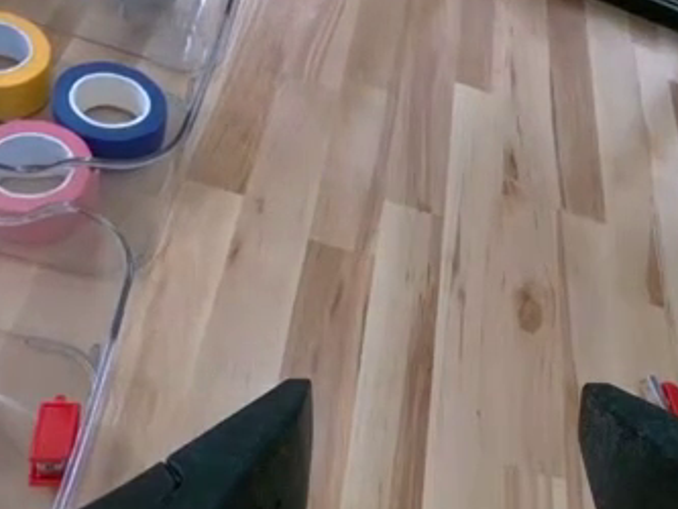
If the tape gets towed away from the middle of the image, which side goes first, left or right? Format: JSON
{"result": "left"}
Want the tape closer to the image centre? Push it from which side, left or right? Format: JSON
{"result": "left"}
